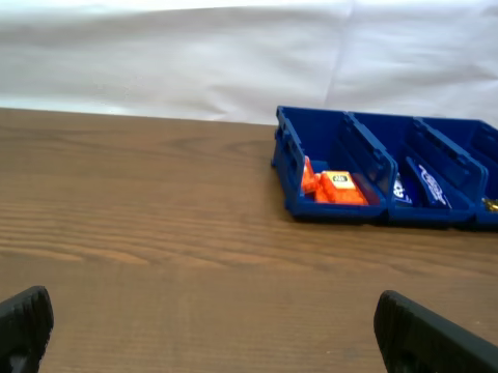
> Suppose you drive the end effector forward by 9 inches. Would you still come up short of the blue tray at (x=473, y=162)? Answer yes or no.
yes
> the blue packet at (x=436, y=201) less than 30 inches from the end effector fingertips
Answer yes or no.
yes
> Where does the blue tray at (x=473, y=162) sit laterally compared with the fingertips?
right by 10.7 inches
